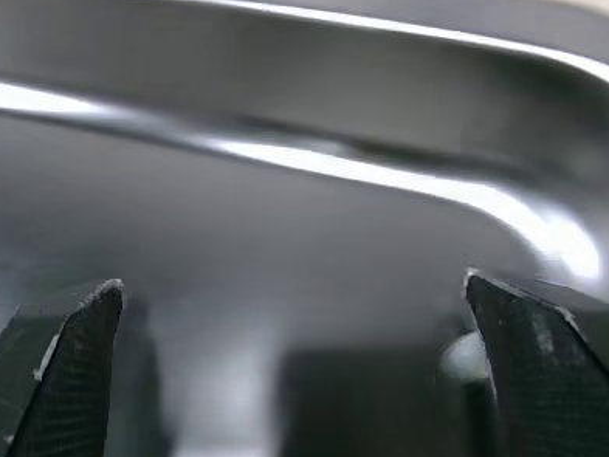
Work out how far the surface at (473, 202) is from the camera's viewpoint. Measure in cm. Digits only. 11.8
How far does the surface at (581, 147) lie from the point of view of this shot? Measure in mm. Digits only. 107
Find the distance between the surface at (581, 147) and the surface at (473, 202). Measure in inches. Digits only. 0.8
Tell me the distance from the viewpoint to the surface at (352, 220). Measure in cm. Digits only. 11.8
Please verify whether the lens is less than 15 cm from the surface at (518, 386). yep
